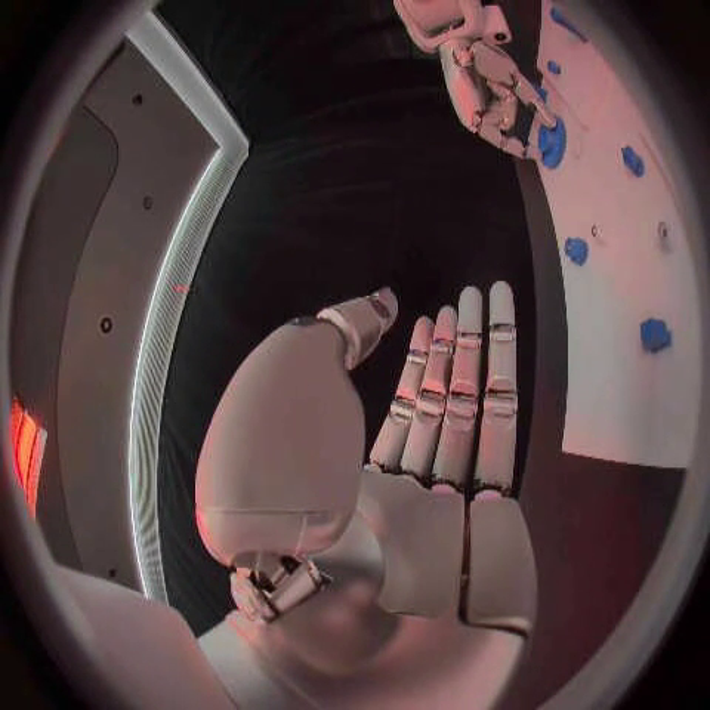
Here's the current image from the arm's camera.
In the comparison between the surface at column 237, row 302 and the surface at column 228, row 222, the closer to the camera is the surface at column 237, row 302.
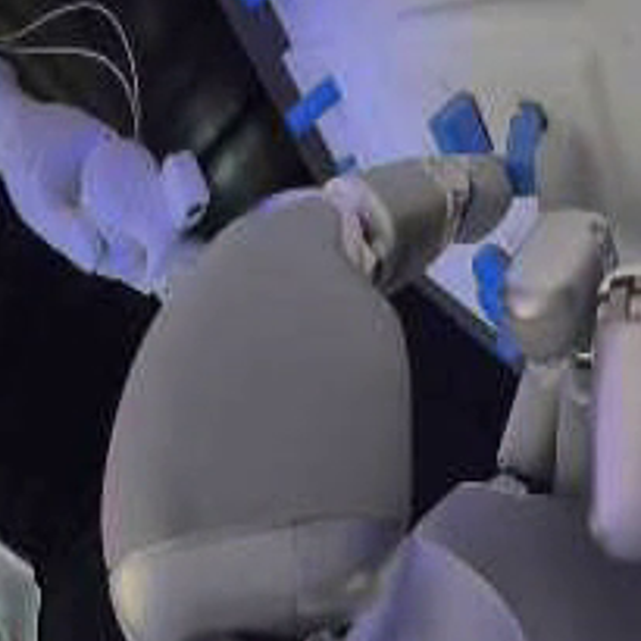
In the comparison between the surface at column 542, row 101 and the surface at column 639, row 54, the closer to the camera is the surface at column 639, row 54.
